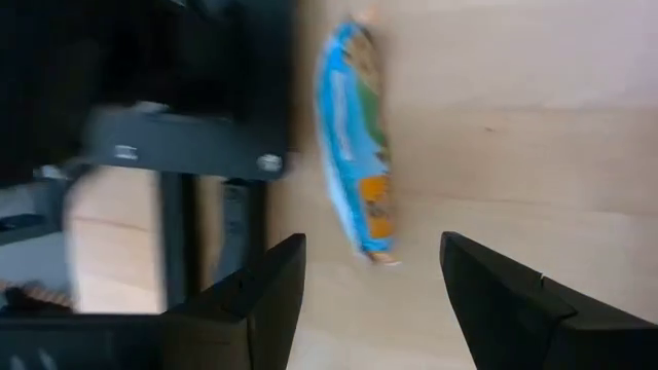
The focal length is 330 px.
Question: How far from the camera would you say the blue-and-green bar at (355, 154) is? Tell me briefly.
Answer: I'd say 17.2 centimeters.

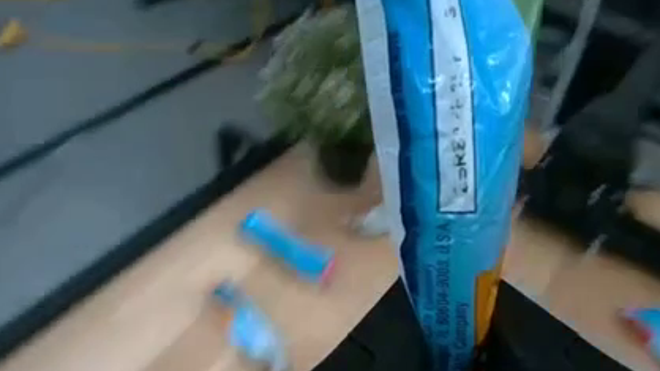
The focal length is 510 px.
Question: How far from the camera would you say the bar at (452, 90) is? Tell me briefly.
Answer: I'd say 6.8 centimeters.

